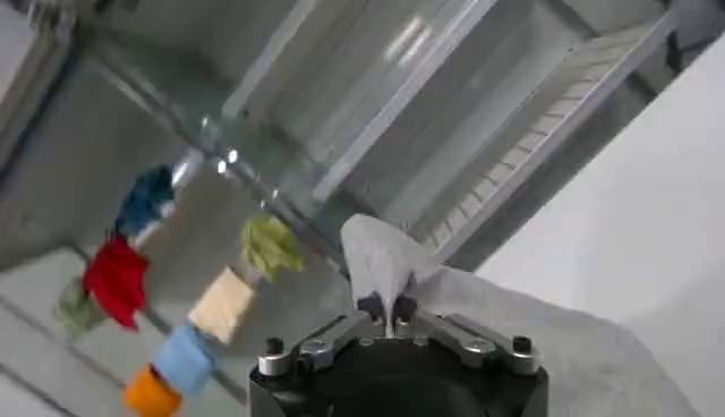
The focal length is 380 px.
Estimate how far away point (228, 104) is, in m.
1.033
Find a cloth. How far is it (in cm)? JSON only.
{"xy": [152, 399], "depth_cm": 124.3}
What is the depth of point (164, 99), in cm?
87.2
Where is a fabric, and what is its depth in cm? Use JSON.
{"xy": [117, 269], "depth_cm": 114.8}
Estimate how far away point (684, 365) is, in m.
0.293
